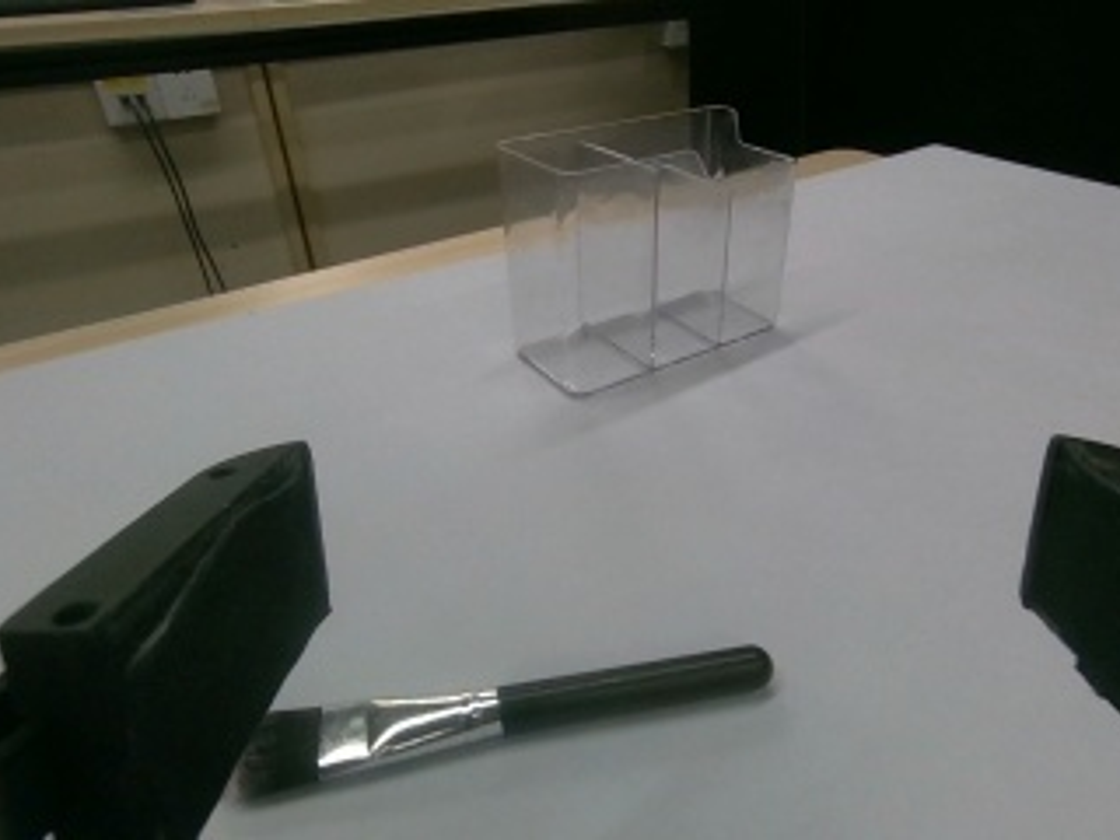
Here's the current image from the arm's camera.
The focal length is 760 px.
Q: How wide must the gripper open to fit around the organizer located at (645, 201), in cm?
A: 13.1 cm
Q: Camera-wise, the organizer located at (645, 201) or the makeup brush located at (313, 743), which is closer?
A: the makeup brush
